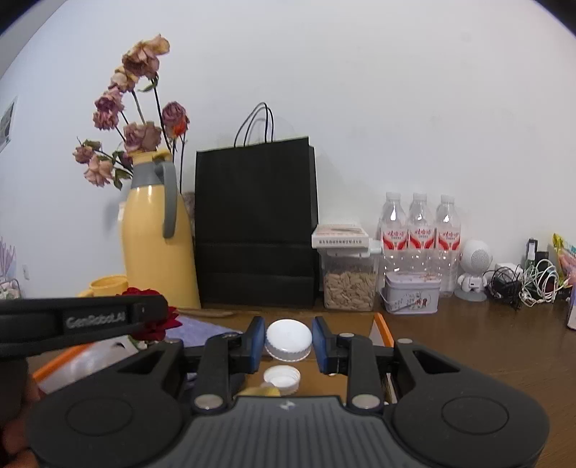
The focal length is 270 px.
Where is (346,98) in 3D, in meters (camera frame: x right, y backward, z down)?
(0.131, -0.520, -0.368)

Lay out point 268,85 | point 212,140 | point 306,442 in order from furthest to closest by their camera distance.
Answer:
point 212,140 > point 268,85 > point 306,442

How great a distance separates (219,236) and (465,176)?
0.573 m

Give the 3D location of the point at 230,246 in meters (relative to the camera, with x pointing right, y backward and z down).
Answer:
(-0.118, -0.533, -0.027)

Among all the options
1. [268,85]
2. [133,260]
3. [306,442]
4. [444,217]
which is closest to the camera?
[306,442]

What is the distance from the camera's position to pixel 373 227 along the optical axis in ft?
1.891

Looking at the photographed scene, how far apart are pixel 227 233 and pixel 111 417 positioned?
0.507 meters

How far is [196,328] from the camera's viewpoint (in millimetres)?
309

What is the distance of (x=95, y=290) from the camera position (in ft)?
1.366

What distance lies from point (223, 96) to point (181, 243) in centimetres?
40.8

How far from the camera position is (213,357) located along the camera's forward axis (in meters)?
0.078

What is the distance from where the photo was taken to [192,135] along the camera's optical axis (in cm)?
61.1

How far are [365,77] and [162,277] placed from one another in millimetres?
604

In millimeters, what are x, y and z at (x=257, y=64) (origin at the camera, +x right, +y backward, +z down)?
(-77, -536, -486)

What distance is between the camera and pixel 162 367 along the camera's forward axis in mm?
68

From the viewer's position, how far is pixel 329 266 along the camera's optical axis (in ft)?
1.595

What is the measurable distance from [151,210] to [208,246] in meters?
0.162

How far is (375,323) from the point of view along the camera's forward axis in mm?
299

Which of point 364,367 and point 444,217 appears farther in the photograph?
point 444,217

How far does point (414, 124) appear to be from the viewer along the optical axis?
0.501 metres

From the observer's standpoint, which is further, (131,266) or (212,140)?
(212,140)

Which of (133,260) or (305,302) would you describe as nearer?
(133,260)

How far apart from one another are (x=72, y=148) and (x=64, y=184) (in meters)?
0.152
